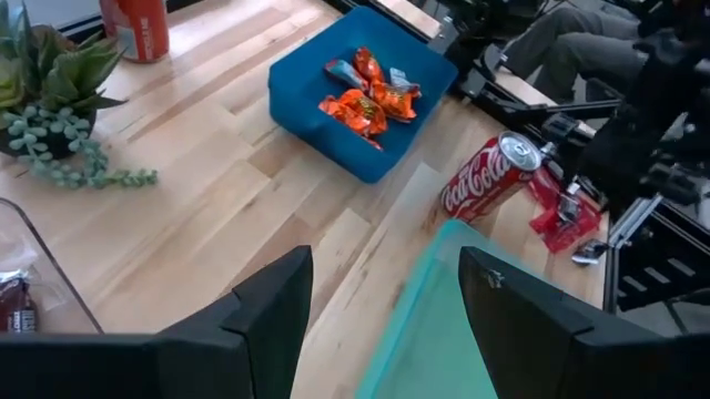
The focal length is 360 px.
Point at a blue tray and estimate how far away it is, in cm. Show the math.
Position in the image: (302, 84)
Edges: (299, 49), (420, 129)
Size in pixels = √((420 - 299)² + (129 - 49)²) = 145 px
Physical size ≈ 20.8 cm
Depth = focal length × physical size / size in pixels = 360 × 20.8 / 145 = 51.6 cm
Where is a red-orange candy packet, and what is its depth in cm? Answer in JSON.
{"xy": [366, 64], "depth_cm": 55.6}
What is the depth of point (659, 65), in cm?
36.1
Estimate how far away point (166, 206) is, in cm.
35.6
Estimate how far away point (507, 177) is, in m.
0.39
